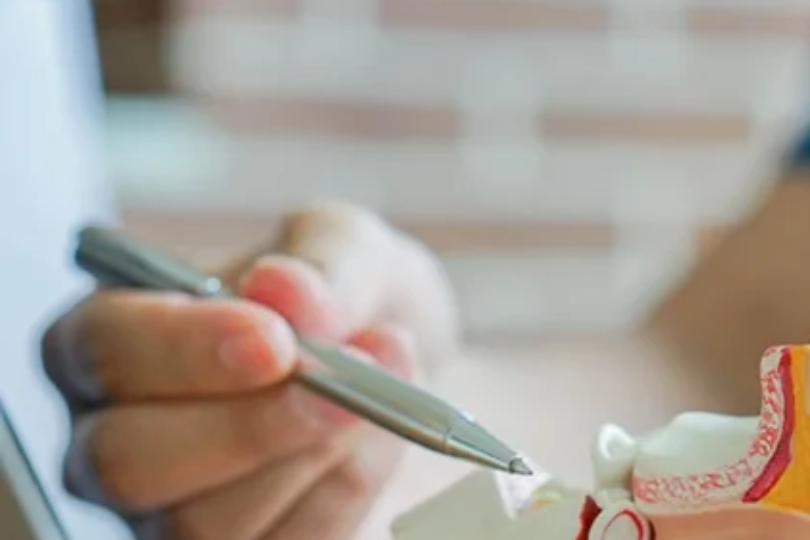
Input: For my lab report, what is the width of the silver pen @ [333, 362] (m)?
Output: The width of the silver pen @ [333, 362] is 0.008 m.
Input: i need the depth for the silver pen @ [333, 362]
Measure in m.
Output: The distance between the lens and the silver pen @ [333, 362] is 0.563 m.
